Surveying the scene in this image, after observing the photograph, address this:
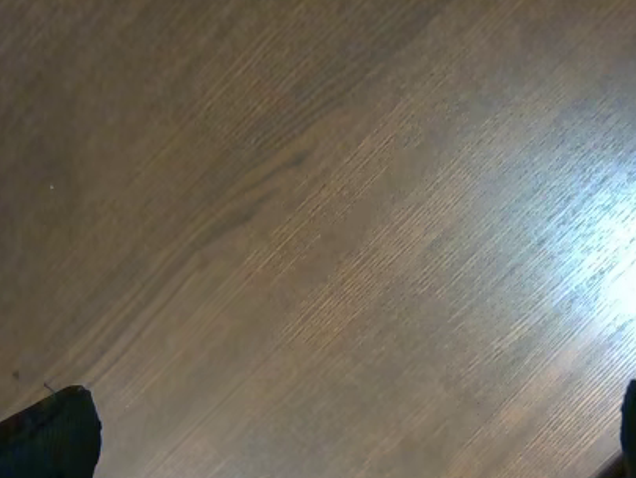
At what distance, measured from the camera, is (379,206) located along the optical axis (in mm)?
332

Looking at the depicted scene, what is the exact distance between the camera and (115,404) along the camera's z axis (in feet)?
1.170

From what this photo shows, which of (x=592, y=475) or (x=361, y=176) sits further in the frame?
(x=592, y=475)

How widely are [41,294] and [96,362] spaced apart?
0.189ft

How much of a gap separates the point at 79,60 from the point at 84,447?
0.959ft

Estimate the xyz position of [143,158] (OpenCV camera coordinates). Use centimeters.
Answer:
(-11.1, -5.2, 33.0)

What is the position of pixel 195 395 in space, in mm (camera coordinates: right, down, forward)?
(-84, 107, 355)

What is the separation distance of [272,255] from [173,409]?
128mm

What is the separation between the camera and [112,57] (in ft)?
1.050

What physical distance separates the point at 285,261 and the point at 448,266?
0.109 metres

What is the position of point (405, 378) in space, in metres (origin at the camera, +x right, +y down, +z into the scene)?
(0.061, 0.096, 0.351)

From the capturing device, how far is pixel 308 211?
334mm

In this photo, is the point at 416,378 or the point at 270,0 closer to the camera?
the point at 270,0

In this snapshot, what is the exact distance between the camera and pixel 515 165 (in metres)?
0.326

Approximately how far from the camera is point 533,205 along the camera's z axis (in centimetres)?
33.0

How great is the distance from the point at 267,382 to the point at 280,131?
17.0 cm

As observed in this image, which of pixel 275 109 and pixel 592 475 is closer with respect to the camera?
pixel 275 109

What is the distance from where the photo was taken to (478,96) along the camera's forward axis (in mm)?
320

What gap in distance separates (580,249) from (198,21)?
288 mm

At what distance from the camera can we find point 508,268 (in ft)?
1.107

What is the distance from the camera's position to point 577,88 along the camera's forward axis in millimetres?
318
